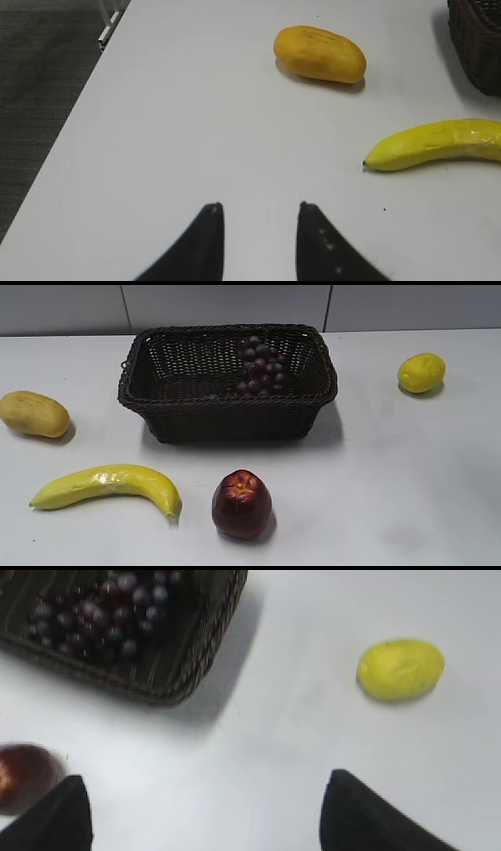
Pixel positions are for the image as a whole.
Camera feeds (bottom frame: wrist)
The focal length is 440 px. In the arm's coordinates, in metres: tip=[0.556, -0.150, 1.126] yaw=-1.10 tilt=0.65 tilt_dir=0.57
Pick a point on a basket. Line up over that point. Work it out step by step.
Basket: at (201, 642)
Spot straight below the gripper: (226, 815)
Offset right in the image ~ -0.021 m
Offset up in the image ~ 0.157 m
Image right, in the arm's axes = (cos(yaw), sin(yaw)) = (cos(-1.10), sin(-1.10)) = (0.454, -0.891)
Image up, in the arm's axes = (-sin(yaw), cos(yaw)) = (0.891, 0.454)
Move = offset right * image right + offset up * image up = -0.021 * (0.454, -0.891) + 0.157 * (0.891, 0.454) = (0.130, 0.090) m
Target = tip + move = (0.556, -0.150) + (0.130, 0.090) = (0.686, -0.060) m
Length of the move = sqrt(0.130**2 + 0.090**2) = 0.158 m
Lined up before moving (within 0.02 m)? 0.158 >= 0.02, so no
